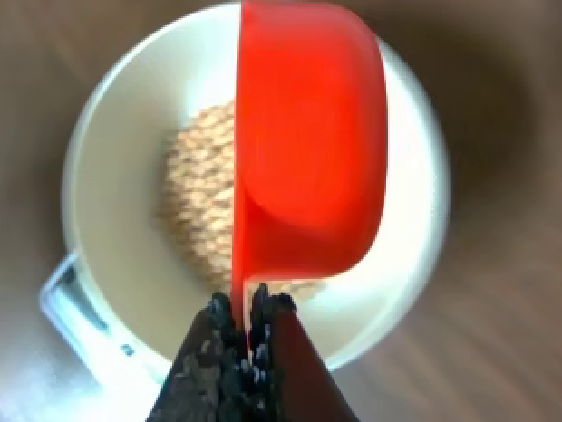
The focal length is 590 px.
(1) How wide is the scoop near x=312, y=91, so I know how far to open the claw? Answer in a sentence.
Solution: The scoop near x=312, y=91 is approximately 26mm in width.
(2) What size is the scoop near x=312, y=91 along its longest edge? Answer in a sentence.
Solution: Along its longest axis, the scoop near x=312, y=91 measures 50mm.
